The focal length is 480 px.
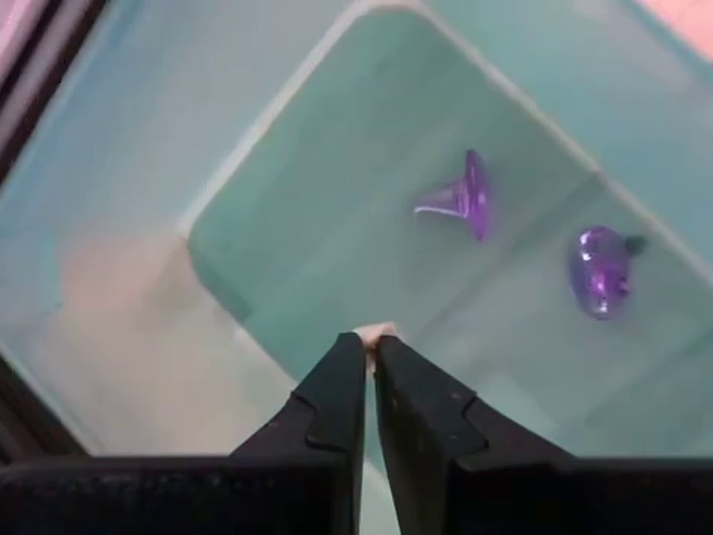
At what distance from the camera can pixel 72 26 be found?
14.0 cm

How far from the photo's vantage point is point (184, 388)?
0.550 feet

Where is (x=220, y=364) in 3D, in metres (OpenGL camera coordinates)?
(-0.047, -0.033, -0.163)

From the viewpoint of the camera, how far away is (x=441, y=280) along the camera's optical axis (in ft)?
0.469

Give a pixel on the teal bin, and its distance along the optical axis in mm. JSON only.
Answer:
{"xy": [115, 283], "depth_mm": 165}

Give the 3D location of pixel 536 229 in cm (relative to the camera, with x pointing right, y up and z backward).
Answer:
(4.9, 1.0, -13.4)

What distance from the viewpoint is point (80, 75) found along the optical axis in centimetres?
15.1

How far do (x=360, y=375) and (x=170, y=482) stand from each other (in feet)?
0.169

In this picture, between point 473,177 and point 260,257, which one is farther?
point 260,257

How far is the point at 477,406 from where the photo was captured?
0.237ft

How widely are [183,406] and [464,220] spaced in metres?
0.117

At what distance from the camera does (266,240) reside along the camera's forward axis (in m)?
0.155

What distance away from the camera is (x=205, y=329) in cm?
16.2

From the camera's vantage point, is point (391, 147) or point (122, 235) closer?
point (391, 147)

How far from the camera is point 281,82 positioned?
14.4 cm

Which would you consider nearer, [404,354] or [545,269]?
[404,354]

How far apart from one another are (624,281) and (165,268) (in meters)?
0.140

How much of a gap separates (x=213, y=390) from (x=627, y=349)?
128mm
